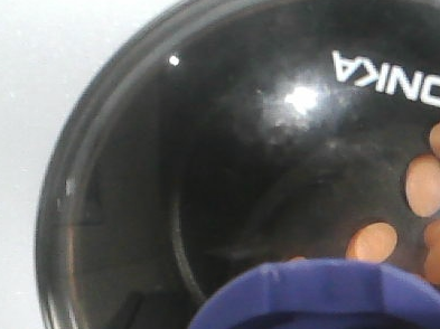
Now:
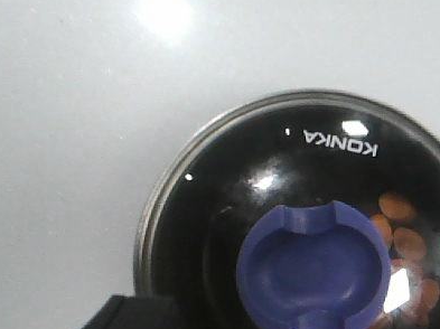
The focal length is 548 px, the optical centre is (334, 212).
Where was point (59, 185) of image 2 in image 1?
out of view
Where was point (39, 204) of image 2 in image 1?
out of view
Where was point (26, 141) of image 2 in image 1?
out of view
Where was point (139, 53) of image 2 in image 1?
out of view
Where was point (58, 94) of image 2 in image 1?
out of view
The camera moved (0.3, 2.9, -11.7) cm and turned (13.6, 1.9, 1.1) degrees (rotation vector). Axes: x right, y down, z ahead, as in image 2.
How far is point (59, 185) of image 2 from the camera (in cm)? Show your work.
Same point in image 1: out of view, so can't triangulate
Depth by eye ~ 35.6 cm
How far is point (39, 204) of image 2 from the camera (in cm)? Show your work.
Same point in image 1: out of view, so can't triangulate
Depth by eye ~ 35.6 cm
